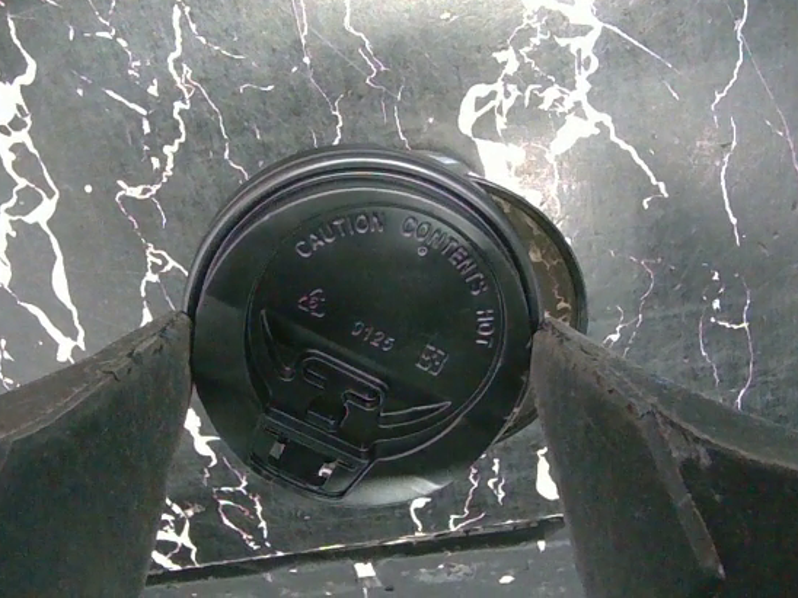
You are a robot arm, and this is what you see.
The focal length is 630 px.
Operator: How much is the width of the black lid at pixel (363, 306)? Reply in plain English.
Robot: Roughly 3.0in.
Operator: distance camera the black lid at pixel (363, 306)
Reply in plain English.
Robot: It's roughly 5.3in from the lens.
